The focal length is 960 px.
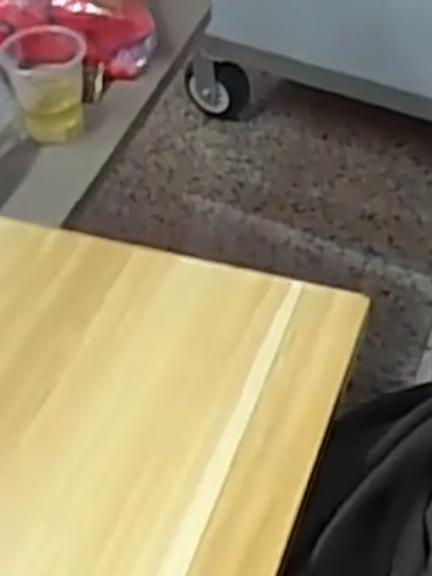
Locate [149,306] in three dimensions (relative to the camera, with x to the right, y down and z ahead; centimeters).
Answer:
(-2.9, 0.8, 42.2)

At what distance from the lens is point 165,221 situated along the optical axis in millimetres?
1523

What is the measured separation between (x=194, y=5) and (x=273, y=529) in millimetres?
664

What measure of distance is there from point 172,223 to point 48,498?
1.177 meters

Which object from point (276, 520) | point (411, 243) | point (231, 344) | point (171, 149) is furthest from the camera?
point (171, 149)

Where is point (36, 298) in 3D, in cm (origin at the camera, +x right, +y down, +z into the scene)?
(-7.9, 0.5, 42.6)

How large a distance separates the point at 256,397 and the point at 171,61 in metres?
0.542

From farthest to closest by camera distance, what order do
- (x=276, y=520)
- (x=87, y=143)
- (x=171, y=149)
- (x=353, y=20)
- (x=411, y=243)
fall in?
(x=171, y=149) → (x=411, y=243) → (x=353, y=20) → (x=87, y=143) → (x=276, y=520)

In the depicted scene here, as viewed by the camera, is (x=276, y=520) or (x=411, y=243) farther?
(x=411, y=243)

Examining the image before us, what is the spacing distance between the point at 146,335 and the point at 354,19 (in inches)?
38.01

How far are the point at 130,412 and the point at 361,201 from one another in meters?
1.143

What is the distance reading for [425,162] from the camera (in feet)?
5.052

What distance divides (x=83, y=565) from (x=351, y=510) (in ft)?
0.346

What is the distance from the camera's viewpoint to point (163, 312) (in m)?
0.421

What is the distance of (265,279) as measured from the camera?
0.433 metres

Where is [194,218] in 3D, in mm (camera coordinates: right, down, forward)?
(-34, -109, 1527)

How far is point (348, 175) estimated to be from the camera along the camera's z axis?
1526 millimetres

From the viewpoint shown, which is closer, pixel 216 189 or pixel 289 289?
pixel 289 289

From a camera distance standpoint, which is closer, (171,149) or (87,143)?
(87,143)

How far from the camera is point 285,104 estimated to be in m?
1.629

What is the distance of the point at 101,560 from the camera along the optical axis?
1.118 ft

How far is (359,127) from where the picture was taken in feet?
5.232

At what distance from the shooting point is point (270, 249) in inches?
58.33
